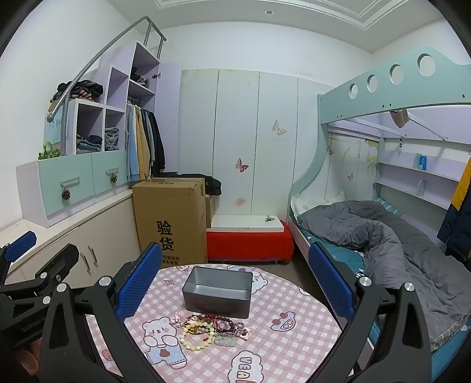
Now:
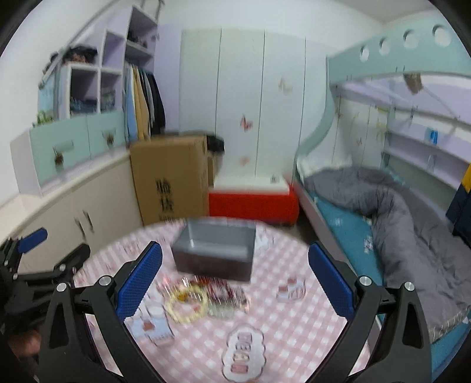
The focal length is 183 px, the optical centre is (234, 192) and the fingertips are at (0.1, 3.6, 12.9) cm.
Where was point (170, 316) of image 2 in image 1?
[183, 345]
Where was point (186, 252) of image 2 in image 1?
[193, 292]
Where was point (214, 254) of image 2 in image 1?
[217, 295]
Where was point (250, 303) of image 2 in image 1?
[249, 333]
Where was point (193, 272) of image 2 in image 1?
[200, 311]
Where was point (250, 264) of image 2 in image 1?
[248, 303]
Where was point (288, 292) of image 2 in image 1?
[281, 324]
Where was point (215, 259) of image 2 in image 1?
[218, 298]
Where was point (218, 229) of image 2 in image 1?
[221, 274]
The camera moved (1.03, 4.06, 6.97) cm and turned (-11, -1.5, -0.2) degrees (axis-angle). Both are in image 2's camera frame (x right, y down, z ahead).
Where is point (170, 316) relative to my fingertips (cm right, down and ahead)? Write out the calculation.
Match in image 1: (183, 345)
Lens distortion: too large to triangulate
Depth by eye ≈ 22.5 cm
Right of the camera ≈ -10.1 cm
Down from the camera ≈ 19.6 cm
From the fingertips = (right, down, depth) - fingertips = (-10.1, 19.6, 22.5) - (0.1, 3.6, 12.9) = (-10.2, 16.0, 9.6) cm
Between the fingers? no
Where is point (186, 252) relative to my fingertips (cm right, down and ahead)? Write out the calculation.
Match in image 1: (193, 292)
Lens distortion: too large to triangulate
Depth by eye ≈ 28.4 cm
Right of the camera ≈ -8.0 cm
Down from the camera ≈ 9.9 cm
From the fingertips = (right, down, depth) - fingertips = (-8.0, 9.9, 28.4) - (0.1, 3.6, 12.9) = (-8.1, 6.3, 15.5) cm
Between the fingers? no
